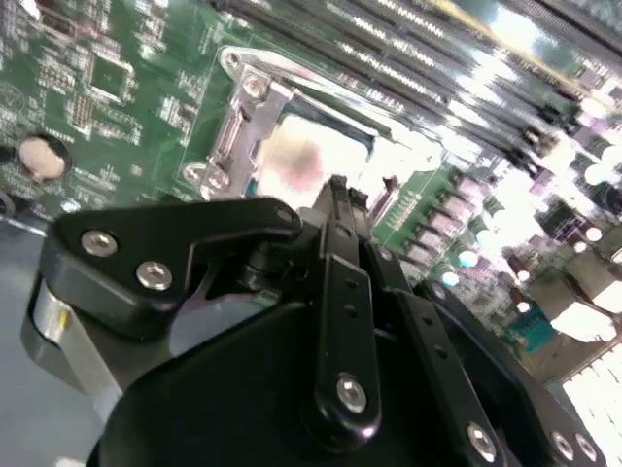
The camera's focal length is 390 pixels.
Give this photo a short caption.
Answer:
Robot hand over a circuit board
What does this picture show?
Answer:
A black robotic hand with several jointed fingers reaches over a green circuit board that has a processor in a metal-framed socket and a row of long slots.
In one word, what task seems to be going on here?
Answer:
Assembly
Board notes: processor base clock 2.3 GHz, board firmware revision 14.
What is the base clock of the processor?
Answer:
2.3 GHz
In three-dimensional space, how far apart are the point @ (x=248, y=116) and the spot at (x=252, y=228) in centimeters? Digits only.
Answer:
8.0
